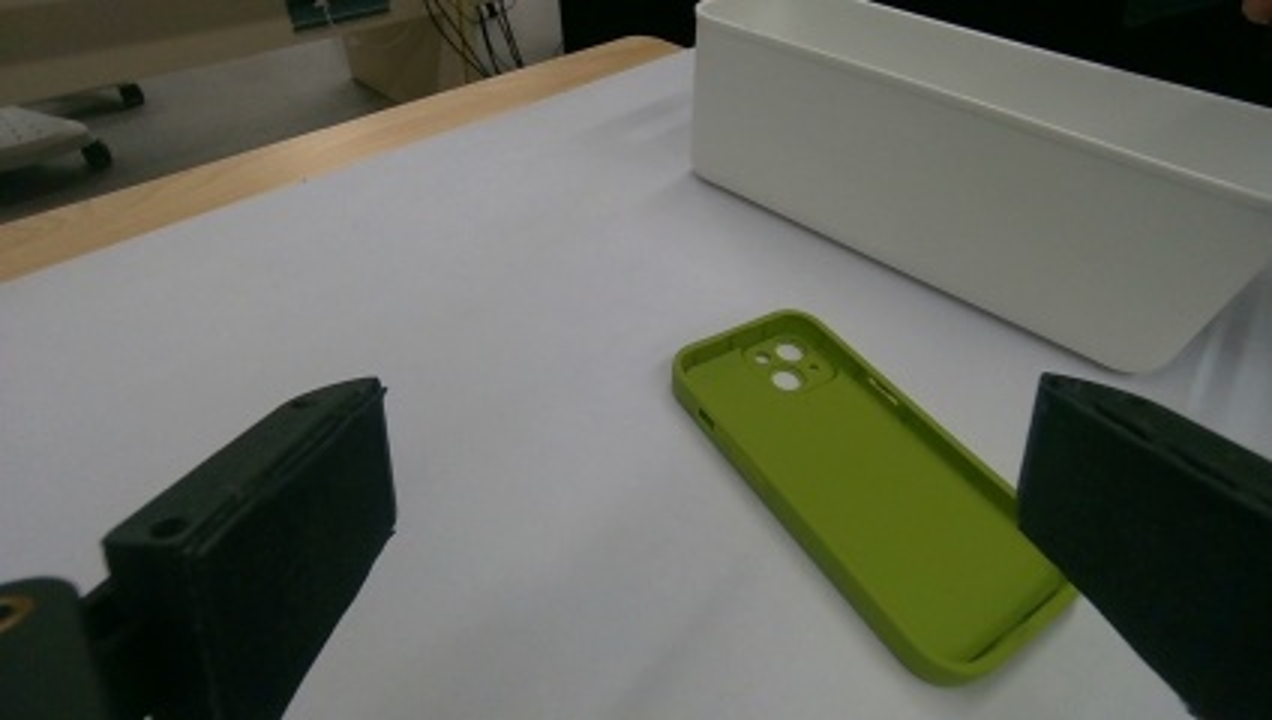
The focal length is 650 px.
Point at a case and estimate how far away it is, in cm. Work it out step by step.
Pixel: (862, 484)
Endpoints: (742, 325), (1019, 649)
Span in the image = sqrt((1019 - 742)**2 + (649 - 325)**2) = 426 px
True span ~ 15.3 cm
Distance = focal length * true span / span in the image = 650 * 15.3 / 426 = 23.3 cm
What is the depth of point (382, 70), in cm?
182.2
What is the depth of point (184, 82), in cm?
187.2
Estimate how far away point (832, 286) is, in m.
0.329
